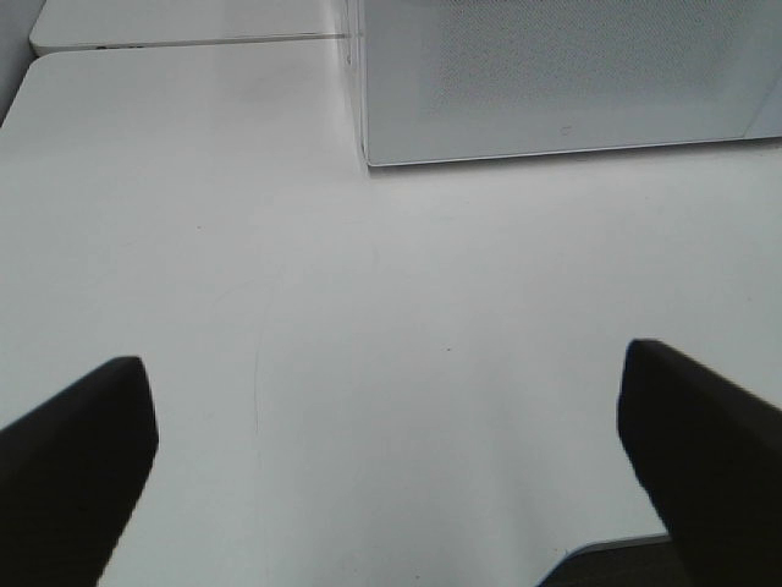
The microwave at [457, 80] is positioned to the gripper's right.
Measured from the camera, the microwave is 20 in away.
